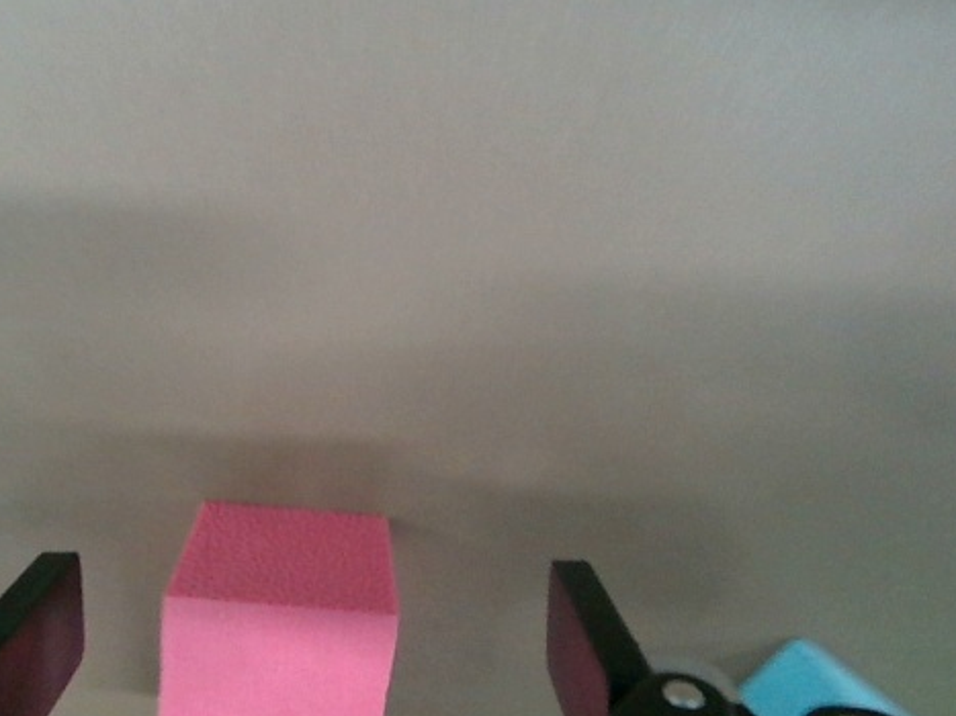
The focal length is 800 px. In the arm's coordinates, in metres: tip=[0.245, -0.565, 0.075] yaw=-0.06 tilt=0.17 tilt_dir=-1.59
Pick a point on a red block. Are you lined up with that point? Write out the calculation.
Red block: pixel (275, 639)
Where the gripper would land: (316, 599)
Offset right in the picture ≈ -0.008 m
Offset up in the picture ≈ 0.000 m
Picture right, in the arm's axes = (cos(yaw), sin(yaw)) = (cos(-0.06), sin(-0.06)) = (0.998, -0.060)
Picture up, in the arm's axes = (-sin(yaw), cos(yaw)) = (0.060, 0.998)
Move = offset right * picture right + offset up * picture up = -0.008 * (0.998, -0.060) + 0.000 * (0.060, 0.998) = (-0.008, 0.000) m
New position = tip + move = (0.245, -0.565) + (-0.008, 0.000) = (0.237, -0.565) m
Distance to move = sqrt((-0.008)^2 + 0.000^2) = 0.008 m
Lined up (within 0.02 m)? 0.008 < 0.02, so yes
